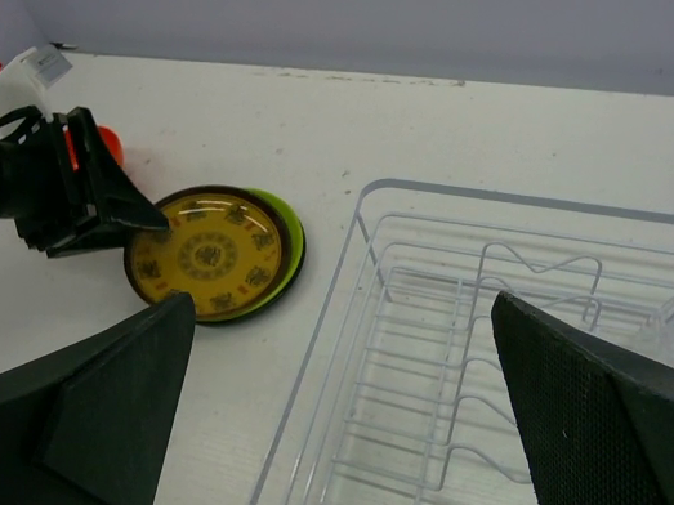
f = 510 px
(1) What direction should the gripper shift laterally to get farther from the dish rack seen at (398, 439)?
Solution: left
(2) If the dish rack seen at (398, 439) stays put, which way does the patterned yellow-brown plate seen at (223, 253) go to reach it, right or left?
Solution: right
(3) On the screen, to get to the patterned yellow-brown plate seen at (223, 253), which vertical direction does the dish rack seen at (398, 439) need to take?
Solution: up
